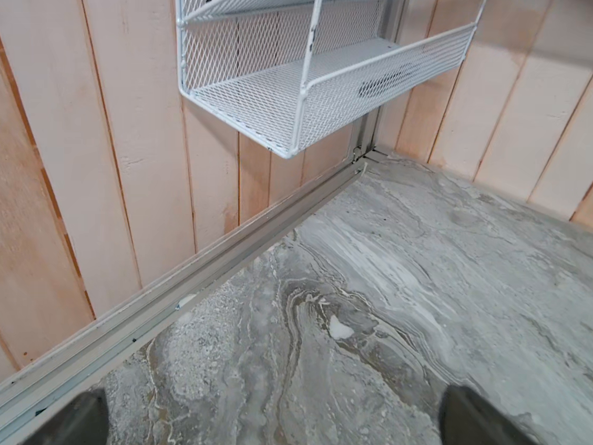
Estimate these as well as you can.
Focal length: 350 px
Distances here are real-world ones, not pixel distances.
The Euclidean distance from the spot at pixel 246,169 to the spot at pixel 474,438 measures 13.8 inches.
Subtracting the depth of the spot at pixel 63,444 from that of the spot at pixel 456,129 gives 16.7 inches.
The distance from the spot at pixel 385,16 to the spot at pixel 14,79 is 16.5 inches.
